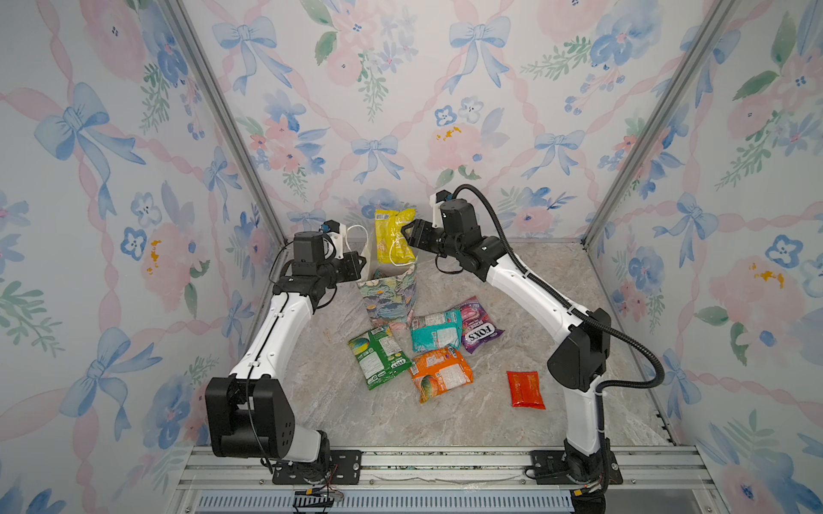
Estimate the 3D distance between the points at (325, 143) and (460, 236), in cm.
59.2
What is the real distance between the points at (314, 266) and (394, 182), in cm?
54.4
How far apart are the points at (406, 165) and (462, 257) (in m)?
0.526
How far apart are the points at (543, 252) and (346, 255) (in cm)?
79.5
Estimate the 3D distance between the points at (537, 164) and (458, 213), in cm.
56.0
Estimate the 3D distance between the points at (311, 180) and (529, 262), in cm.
81.7
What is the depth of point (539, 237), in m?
1.270
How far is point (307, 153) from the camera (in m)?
0.997
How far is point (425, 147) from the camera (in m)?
0.988
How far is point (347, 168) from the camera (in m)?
1.035
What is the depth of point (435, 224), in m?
0.744
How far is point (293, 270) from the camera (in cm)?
64.0
